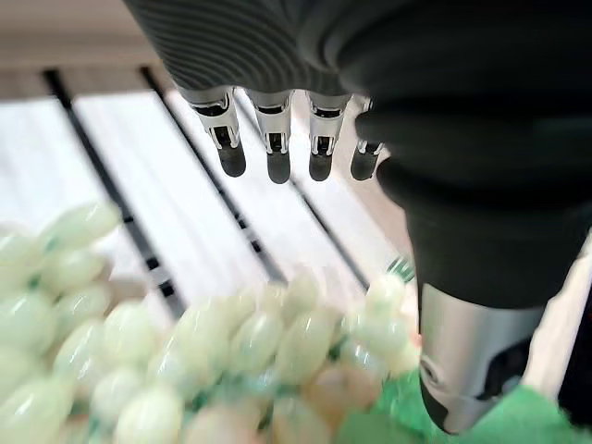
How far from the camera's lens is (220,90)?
106 millimetres

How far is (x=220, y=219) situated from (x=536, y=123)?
23.8cm

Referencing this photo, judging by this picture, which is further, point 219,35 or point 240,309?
point 240,309

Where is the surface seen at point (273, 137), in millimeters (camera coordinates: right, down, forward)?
(-15, -52, 148)

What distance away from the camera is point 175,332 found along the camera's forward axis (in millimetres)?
135

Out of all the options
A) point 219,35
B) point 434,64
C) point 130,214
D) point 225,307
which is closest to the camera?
point 434,64

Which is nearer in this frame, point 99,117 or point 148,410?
point 148,410

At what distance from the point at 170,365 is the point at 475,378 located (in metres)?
0.116

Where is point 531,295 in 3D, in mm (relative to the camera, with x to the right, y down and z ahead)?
(52, 13, 67)

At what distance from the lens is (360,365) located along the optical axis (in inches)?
5.92

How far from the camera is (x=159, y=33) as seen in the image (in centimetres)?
7.6

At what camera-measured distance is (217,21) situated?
2.73 inches

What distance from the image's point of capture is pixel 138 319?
13.5 centimetres

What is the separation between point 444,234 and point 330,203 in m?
0.255

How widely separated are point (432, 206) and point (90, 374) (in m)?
0.152

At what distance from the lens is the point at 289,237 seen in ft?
0.920

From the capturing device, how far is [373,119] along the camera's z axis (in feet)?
0.211

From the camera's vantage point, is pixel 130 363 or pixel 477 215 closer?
pixel 477 215

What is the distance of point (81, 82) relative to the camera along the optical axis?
26.0 cm

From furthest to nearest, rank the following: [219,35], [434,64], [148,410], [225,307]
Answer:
[225,307] → [148,410] → [219,35] → [434,64]

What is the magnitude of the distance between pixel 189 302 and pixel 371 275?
0.579 feet

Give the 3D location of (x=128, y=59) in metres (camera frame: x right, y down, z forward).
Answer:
(-0.173, -0.179, 0.289)

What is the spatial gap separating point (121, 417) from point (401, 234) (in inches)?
11.61
